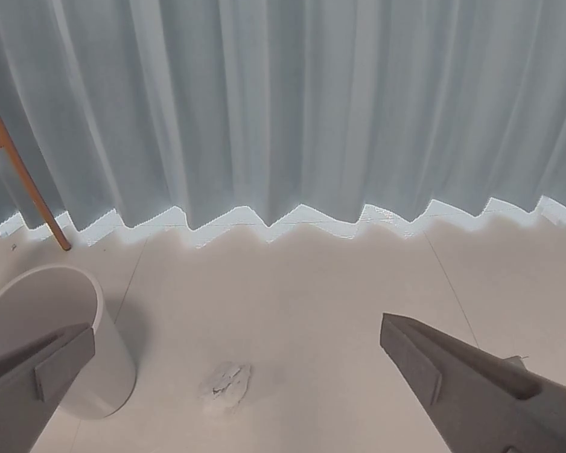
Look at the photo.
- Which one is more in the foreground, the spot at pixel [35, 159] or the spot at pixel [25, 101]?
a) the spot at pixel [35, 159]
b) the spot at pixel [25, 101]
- b) the spot at pixel [25, 101]
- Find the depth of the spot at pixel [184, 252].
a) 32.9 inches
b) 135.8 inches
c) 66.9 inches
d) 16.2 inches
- a) 32.9 inches
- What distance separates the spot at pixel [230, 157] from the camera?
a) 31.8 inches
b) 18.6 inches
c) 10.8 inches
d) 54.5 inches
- a) 31.8 inches
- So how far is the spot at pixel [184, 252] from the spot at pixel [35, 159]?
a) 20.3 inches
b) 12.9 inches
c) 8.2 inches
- a) 20.3 inches
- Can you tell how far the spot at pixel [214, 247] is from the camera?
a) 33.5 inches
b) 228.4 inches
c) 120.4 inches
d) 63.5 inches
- a) 33.5 inches
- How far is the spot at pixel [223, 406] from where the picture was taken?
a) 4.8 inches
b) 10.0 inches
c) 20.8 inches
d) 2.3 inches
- c) 20.8 inches
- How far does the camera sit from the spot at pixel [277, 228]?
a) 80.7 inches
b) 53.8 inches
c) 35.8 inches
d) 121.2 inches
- c) 35.8 inches
